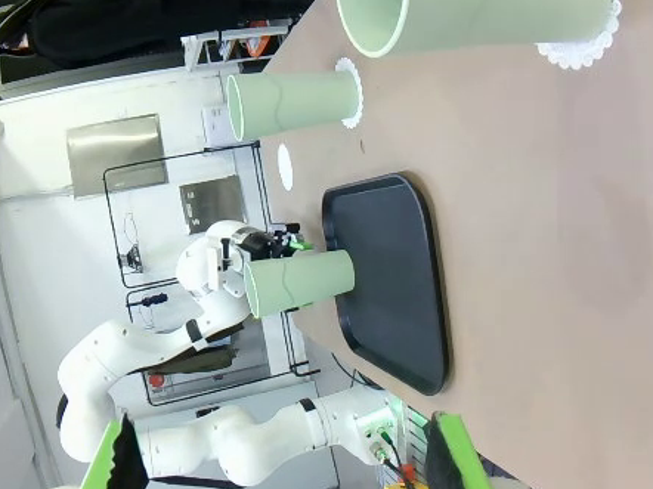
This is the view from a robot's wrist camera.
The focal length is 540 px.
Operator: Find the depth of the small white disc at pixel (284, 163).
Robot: Around 1.090 metres
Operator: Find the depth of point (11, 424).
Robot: Around 3.370 metres
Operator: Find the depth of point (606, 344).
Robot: Around 0.349 metres
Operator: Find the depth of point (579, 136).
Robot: Around 0.342 metres
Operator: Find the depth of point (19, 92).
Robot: Around 3.959 metres
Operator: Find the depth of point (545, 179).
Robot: Around 0.387 metres
